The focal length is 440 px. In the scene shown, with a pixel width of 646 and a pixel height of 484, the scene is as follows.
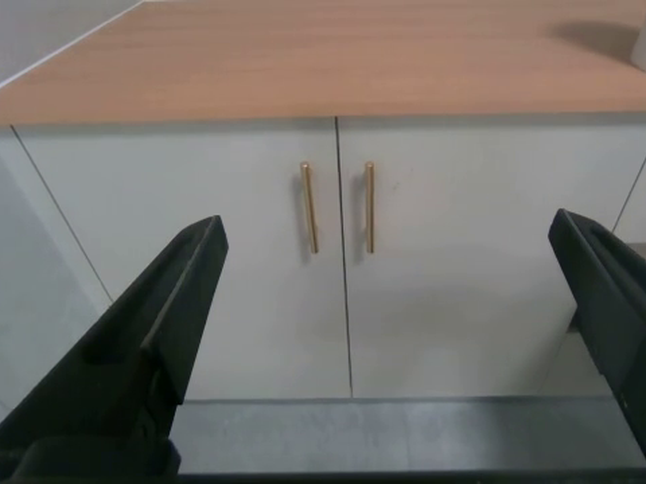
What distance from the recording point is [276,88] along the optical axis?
55.0 centimetres

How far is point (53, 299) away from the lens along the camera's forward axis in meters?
0.69

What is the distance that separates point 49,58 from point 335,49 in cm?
43.3

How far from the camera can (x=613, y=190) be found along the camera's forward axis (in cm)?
56.7

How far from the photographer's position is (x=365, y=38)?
2.352 ft

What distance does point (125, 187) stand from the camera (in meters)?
0.61

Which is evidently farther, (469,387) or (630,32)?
(469,387)

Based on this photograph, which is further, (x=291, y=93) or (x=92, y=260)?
(x=92, y=260)

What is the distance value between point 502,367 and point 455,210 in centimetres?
43.8

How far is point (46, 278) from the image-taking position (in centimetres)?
68.0

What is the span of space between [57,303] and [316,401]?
630 mm

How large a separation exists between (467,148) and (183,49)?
1.550ft

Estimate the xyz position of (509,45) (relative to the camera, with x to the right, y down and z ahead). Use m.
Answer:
(0.288, -0.305, 0.660)

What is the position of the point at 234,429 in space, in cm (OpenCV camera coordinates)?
(-20.9, 44.8, 106.0)

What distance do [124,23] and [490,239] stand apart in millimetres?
778

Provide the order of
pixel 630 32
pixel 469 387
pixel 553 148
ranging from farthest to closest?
pixel 469 387 → pixel 630 32 → pixel 553 148

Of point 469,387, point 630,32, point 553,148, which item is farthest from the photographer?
point 469,387

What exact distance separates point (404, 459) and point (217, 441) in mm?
437

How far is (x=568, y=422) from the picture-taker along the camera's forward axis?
98.4cm

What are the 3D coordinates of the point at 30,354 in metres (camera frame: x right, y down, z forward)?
(-0.413, 0.160, 0.650)

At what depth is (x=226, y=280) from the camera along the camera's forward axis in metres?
0.72

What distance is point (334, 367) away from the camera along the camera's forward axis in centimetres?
89.5
